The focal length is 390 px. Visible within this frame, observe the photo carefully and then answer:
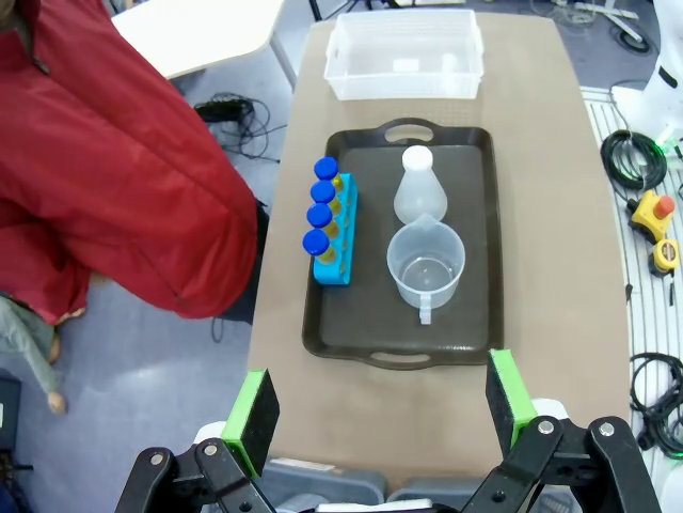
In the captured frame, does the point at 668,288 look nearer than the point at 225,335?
Yes

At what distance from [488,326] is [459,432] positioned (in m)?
0.16

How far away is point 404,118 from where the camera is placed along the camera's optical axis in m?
0.63

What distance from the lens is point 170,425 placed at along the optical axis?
1.53 metres

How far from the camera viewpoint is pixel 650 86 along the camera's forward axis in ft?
1.98

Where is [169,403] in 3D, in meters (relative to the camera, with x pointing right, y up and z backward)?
(-0.797, -0.638, -1.562)

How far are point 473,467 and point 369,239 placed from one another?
37.8cm

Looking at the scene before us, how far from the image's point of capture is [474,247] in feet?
1.87

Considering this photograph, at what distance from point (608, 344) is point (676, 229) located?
401mm

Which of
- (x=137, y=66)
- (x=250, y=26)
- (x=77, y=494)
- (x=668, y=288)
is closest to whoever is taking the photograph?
(x=137, y=66)

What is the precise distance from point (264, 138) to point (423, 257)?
159.0 centimetres

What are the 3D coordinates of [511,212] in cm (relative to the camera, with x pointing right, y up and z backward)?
(26.8, 8.1, -57.9)

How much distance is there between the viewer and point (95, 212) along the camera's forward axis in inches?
17.43

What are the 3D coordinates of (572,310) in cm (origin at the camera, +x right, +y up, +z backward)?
(34.2, -7.1, -51.0)

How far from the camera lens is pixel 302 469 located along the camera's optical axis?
432 mm

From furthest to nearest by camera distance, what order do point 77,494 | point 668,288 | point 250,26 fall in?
point 77,494
point 250,26
point 668,288

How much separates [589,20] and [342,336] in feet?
7.77

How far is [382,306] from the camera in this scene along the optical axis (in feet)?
1.88

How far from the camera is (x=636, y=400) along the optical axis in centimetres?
53.4

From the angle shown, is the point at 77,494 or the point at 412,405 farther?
the point at 77,494

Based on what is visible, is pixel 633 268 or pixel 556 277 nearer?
pixel 556 277

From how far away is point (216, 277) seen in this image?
2.284 feet

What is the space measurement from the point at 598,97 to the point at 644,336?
0.58m
